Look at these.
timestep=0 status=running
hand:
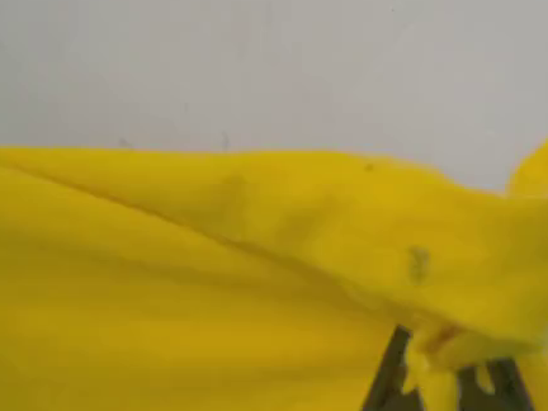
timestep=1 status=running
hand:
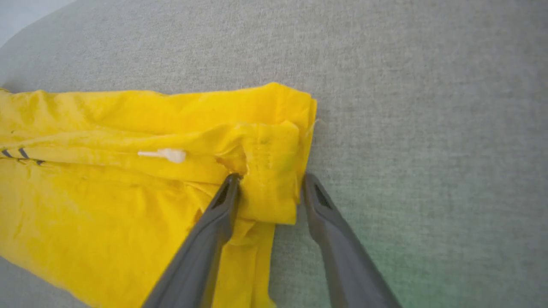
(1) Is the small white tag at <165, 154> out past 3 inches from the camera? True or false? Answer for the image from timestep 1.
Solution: true
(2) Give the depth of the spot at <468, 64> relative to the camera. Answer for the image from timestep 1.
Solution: about 4.0 inches
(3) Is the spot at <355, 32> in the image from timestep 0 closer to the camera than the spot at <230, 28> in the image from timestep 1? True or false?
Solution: false
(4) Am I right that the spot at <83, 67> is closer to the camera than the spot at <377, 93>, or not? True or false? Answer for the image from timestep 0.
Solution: false
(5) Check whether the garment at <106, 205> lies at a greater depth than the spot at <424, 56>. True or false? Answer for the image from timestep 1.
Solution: true
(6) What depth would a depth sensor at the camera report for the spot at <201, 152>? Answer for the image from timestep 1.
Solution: about 4.0 inches
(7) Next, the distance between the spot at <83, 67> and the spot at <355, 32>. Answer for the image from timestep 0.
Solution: about 6.3 inches
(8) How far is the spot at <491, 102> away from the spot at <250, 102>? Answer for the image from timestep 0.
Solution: about 5.2 inches
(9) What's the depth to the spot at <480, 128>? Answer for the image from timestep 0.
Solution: about 12.4 inches
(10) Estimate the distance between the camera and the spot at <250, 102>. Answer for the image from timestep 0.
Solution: about 14.2 inches
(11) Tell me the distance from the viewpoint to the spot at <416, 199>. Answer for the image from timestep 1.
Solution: about 3.6 inches
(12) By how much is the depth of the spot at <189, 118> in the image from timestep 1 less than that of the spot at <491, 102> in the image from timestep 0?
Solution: 7.2 inches
